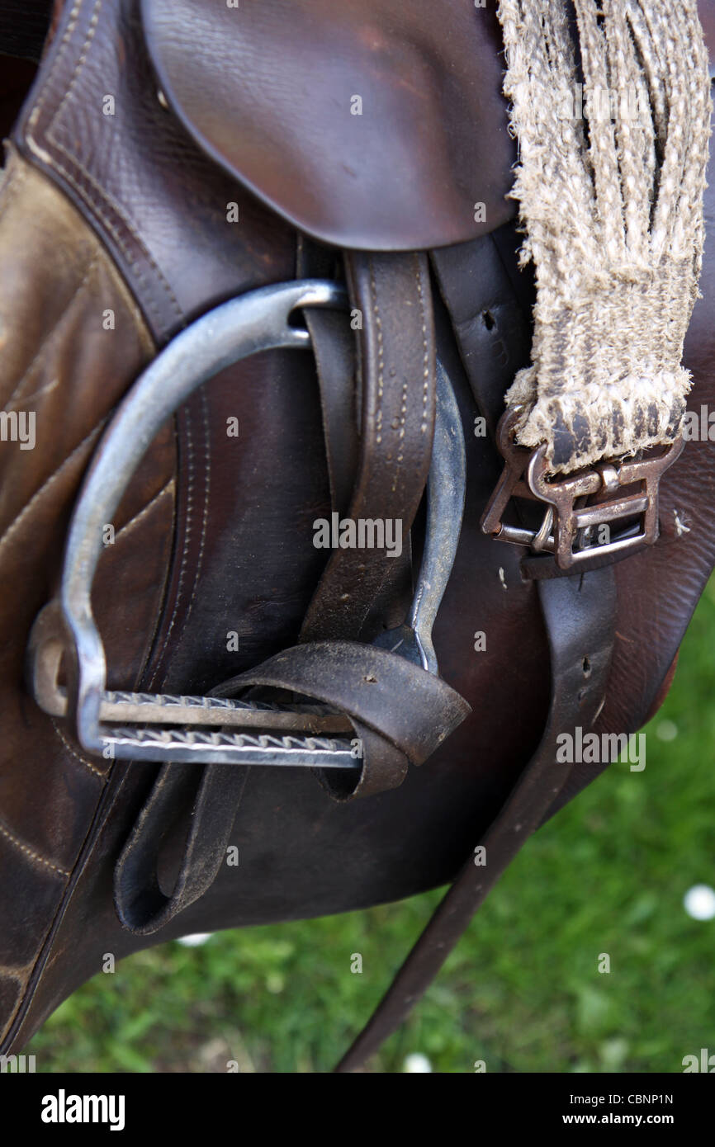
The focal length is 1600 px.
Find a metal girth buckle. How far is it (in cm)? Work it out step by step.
Position in the image: (577, 502)
Endpoints: (493, 494), (655, 511)
Span in the image = √((655 - 493)² + (511 - 494)²) = 163 px
Actual span ≈ 5.3 cm
Distance from the camera = focal length · actual span / span in the image = 1600 · 5.3 / 163 = 52.0 cm
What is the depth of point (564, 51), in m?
0.507
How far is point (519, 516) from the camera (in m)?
0.533
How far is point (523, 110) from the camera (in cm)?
49.0
